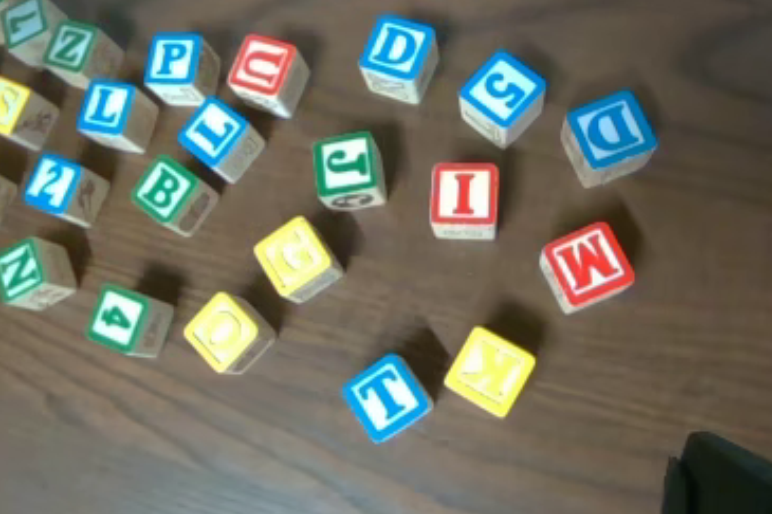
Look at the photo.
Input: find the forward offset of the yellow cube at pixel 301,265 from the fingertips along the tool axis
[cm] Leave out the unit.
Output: 23.1
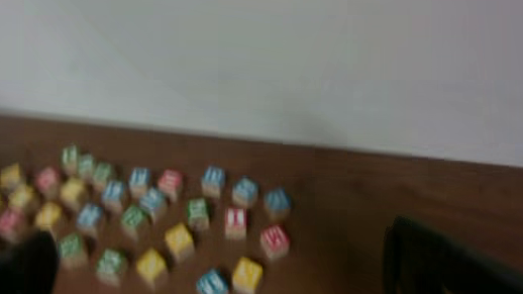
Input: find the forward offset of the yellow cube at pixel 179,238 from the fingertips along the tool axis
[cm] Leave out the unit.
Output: 28.4
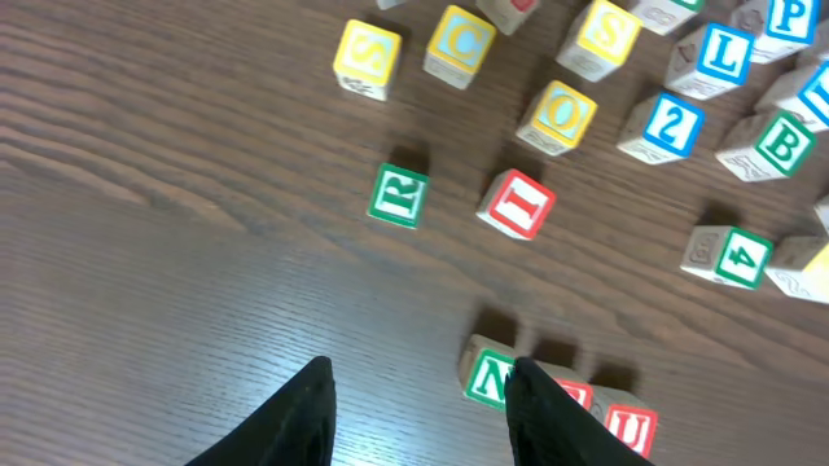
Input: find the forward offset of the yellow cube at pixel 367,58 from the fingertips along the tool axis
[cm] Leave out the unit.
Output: 17.4
